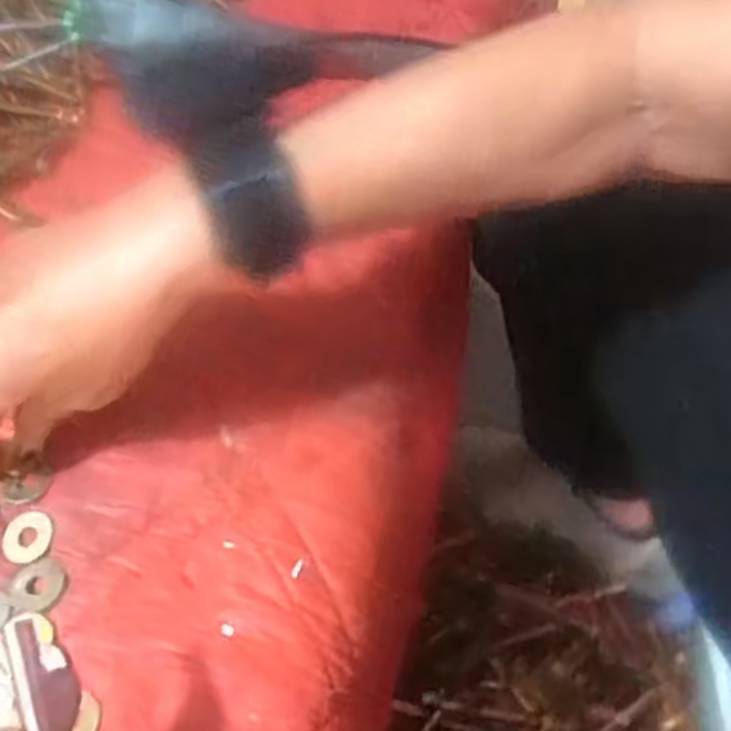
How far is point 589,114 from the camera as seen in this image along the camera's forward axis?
310mm

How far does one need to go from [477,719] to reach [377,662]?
1.034ft

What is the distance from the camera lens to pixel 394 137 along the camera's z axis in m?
0.312

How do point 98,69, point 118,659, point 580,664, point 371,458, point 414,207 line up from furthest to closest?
point 580,664 → point 98,69 → point 371,458 → point 118,659 → point 414,207

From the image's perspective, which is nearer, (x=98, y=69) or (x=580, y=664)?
(x=98, y=69)

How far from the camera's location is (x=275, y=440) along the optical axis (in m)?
0.406

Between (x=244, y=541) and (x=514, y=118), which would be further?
(x=244, y=541)

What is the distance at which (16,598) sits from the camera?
36.9 centimetres

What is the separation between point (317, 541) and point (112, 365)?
0.117 m

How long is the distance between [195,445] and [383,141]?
0.172 m

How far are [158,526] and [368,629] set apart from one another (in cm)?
9.9

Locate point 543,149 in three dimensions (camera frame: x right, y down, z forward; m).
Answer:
(0.067, -0.082, 0.316)

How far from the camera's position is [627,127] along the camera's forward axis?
0.314 meters

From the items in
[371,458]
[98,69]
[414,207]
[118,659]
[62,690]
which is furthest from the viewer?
[98,69]

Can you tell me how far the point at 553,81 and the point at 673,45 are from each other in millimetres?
43

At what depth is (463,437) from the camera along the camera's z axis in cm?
85.5

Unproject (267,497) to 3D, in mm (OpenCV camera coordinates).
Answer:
(-44, 56, 391)

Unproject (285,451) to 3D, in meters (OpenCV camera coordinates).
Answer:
(-0.037, 0.038, 0.404)

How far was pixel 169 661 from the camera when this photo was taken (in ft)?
1.155

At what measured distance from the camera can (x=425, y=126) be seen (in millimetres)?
311

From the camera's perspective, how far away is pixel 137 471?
1.290 ft

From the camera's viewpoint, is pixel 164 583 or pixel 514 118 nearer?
pixel 514 118

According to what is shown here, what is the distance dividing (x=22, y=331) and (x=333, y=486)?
0.505ft
